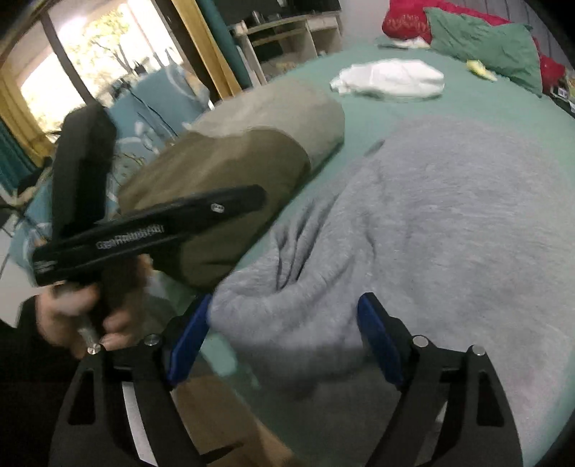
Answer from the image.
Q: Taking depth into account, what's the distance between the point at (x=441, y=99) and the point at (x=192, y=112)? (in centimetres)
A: 94.2
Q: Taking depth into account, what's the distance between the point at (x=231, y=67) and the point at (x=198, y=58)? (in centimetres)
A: 27.9
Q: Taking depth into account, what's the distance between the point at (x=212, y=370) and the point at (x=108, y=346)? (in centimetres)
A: 11.8
